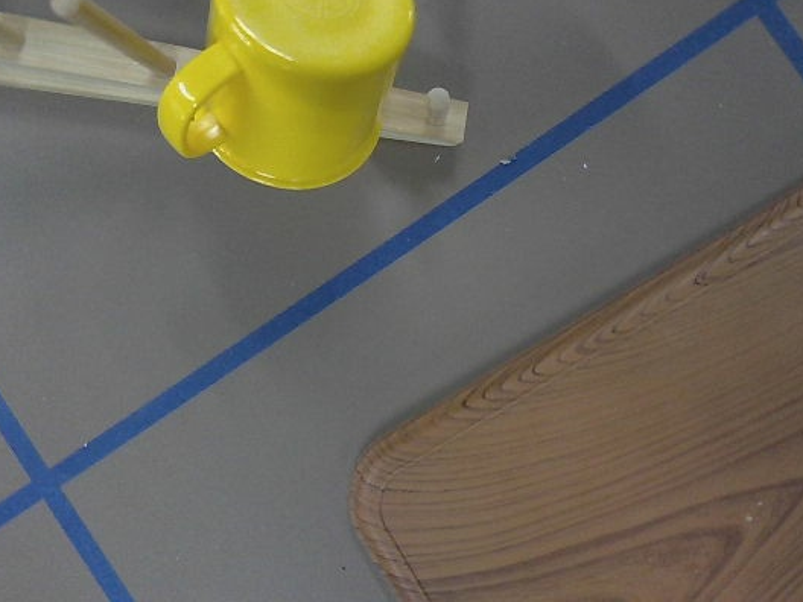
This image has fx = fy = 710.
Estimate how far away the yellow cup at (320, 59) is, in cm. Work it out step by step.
Real size ≈ 6.3 cm
Edge pixels: (209, 22), (391, 84)
Size in the image = sqrt((391 - 209)^2 + (84 - 22)^2) = 192 px
Depth = focal length * real size / size in the image = 710 * 6.3 / 192 = 23.3 cm
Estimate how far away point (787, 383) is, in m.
0.304
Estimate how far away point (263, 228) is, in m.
0.330
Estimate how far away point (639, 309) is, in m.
0.308
